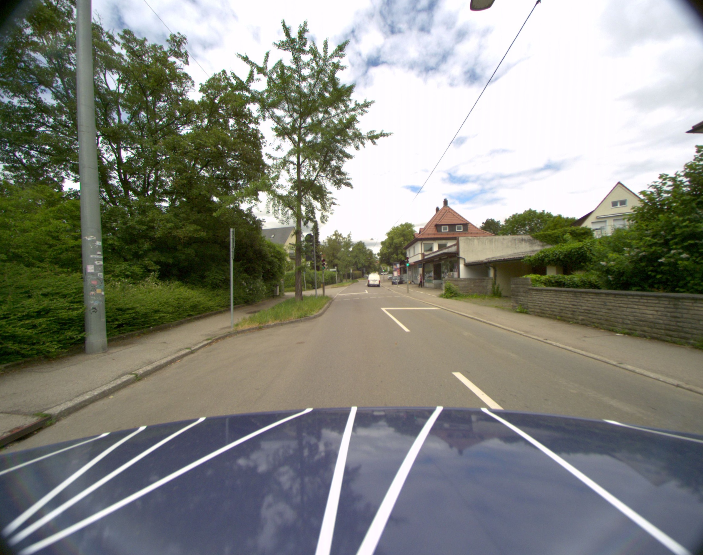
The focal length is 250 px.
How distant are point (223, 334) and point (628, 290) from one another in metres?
11.7

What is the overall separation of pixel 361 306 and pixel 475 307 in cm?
562

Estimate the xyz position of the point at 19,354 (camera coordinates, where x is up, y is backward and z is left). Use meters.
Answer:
(-1.37, -4.54, 5.89)

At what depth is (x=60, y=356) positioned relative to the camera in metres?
5.00

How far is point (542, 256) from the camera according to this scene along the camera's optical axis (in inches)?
453

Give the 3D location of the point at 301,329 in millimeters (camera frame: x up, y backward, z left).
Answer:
(-1751, -8408, 1670)

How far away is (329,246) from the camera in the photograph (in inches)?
2444

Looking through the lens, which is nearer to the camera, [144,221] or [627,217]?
[627,217]

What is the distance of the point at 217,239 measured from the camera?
13.9 meters

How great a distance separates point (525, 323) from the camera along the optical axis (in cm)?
787

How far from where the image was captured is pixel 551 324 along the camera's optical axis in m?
7.57

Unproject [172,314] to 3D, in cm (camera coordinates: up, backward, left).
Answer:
(-120, -830, 581)

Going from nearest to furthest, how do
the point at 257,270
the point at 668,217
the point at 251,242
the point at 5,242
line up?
the point at 5,242, the point at 668,217, the point at 251,242, the point at 257,270

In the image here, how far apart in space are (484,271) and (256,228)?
676 inches

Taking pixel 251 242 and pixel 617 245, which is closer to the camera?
pixel 617 245

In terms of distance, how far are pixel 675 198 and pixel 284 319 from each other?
10.8 metres

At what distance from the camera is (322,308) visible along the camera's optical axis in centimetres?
1219

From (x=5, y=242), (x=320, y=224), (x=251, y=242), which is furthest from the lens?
(x=251, y=242)

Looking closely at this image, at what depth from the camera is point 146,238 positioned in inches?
389

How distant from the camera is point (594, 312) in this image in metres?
6.39

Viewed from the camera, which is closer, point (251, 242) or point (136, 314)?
point (136, 314)

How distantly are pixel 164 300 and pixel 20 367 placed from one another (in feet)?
11.6

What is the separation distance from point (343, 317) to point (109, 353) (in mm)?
6990
